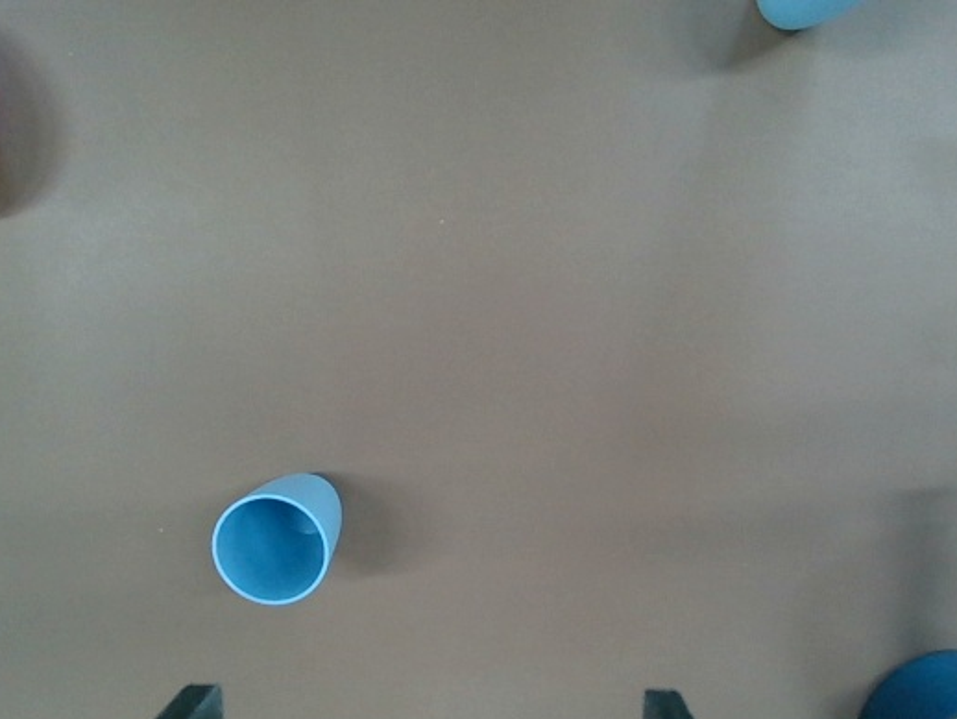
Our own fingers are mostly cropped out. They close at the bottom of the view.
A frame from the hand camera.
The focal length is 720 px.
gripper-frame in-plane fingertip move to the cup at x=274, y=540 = 6 inches to the left and 2 inches down
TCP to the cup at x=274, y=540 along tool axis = 15 inches
